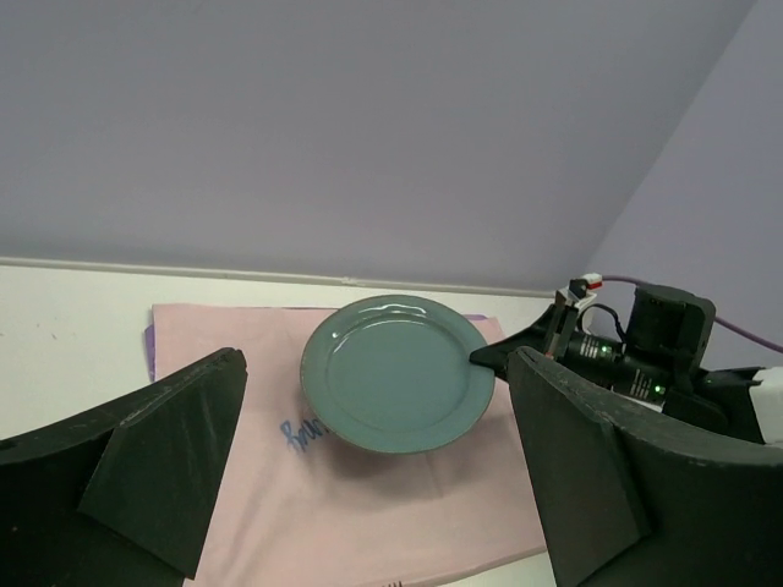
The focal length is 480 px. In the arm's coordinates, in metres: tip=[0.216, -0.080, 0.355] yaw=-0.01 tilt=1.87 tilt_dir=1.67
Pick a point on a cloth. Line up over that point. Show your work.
Cloth: at (316, 510)
Spot straight below the gripper: below the picture
Gap right in the picture ≈ 0.034 m
Gap up in the picture ≈ 0.171 m
Picture right, in the arm's axes = (cos(yaw), sin(yaw)) = (cos(-0.01), sin(-0.01)) = (1.000, -0.010)
Picture up, in the arm's axes = (-sin(yaw), cos(yaw)) = (0.010, 1.000)
Move = gap right · picture right + gap up · picture up = 0.034 · (1.000, -0.010) + 0.171 · (0.010, 1.000) = (0.036, 0.171) m
Target = tip + move = (0.216, -0.080) + (0.036, 0.171) = (0.252, 0.091) m
Length of the move = √(0.036² + 0.171²) = 0.175 m
Already lined up (within 0.02 m)? 0.175 ≥ 0.02, so no
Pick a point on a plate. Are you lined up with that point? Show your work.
Plate: at (389, 382)
Spot straight below the gripper: below the picture
Gap right in the picture ≈ 0.082 m
Gap up in the picture ≈ 0.283 m
Picture right, in the arm's axes = (cos(yaw), sin(yaw)) = (cos(-0.01), sin(-0.01)) = (1.000, -0.010)
Picture up, in the arm's axes = (-sin(yaw), cos(yaw)) = (0.010, 1.000)
Move = gap right · picture right + gap up · picture up = 0.082 · (1.000, -0.010) + 0.283 · (0.010, 1.000) = (0.085, 0.282) m
Target = tip + move = (0.216, -0.080) + (0.085, 0.282) = (0.301, 0.202) m
Length of the move = √(0.085² + 0.282²) = 0.295 m
Lined up (within 0.02 m)? 0.295 ≥ 0.02, so no
